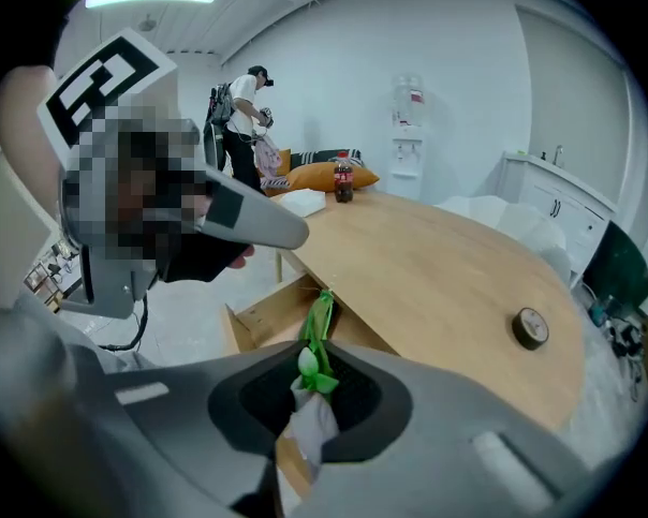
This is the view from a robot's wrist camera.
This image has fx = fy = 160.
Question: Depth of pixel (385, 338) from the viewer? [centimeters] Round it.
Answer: 15 centimeters

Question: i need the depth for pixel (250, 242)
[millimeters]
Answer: 92 millimeters

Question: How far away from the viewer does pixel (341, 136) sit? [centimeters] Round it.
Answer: 157 centimeters

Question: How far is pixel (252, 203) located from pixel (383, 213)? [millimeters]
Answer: 410 millimeters

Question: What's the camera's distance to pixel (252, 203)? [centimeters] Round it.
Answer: 8 centimeters

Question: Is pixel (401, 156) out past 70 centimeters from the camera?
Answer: yes

